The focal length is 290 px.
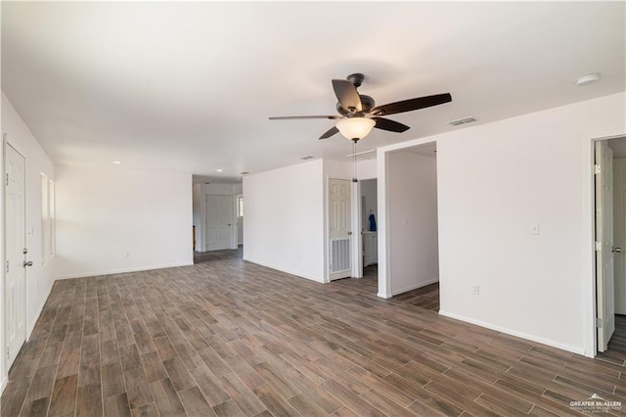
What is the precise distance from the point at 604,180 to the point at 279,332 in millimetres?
3963

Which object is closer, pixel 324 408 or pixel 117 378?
pixel 324 408

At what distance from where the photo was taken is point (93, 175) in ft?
21.7

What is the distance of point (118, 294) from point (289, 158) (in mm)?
3960

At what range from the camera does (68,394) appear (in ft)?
7.70

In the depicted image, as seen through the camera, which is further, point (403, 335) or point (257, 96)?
point (403, 335)

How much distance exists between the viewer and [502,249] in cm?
349

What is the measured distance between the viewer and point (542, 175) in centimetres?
316

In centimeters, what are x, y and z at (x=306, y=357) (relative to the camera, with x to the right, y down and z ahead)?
(-6, 149, 292)

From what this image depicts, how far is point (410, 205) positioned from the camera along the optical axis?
17.3 ft

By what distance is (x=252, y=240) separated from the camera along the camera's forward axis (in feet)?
27.0

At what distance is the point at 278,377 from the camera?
2.58 meters

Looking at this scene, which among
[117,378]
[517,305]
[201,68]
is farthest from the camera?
[517,305]

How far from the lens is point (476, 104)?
9.51ft

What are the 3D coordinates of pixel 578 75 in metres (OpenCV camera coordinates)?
(2.09, -1.05, 2.30)

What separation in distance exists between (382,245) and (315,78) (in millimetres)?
3255

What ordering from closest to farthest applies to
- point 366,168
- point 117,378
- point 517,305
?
1. point 117,378
2. point 517,305
3. point 366,168

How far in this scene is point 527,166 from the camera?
326 centimetres

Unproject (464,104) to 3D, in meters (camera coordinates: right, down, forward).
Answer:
(1.50, -1.03, 2.89)

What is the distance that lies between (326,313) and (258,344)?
4.00ft

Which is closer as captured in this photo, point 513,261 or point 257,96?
point 257,96

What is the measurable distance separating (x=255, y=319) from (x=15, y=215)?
284 cm

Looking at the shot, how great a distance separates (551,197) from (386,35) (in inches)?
105
